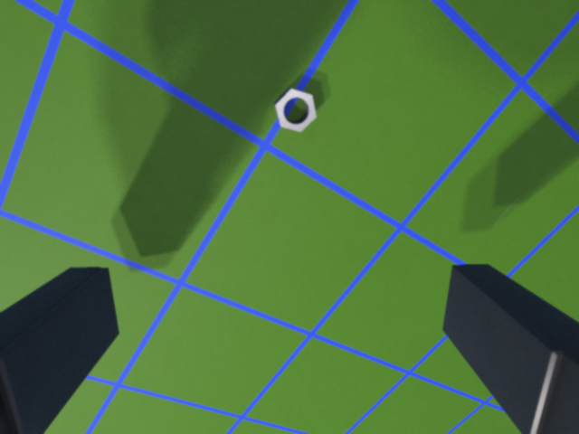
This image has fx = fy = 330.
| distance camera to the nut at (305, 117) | 0.089 m |
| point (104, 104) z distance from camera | 0.083 m |
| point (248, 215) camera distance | 0.103 m |
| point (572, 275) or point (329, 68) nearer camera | point (329, 68) |
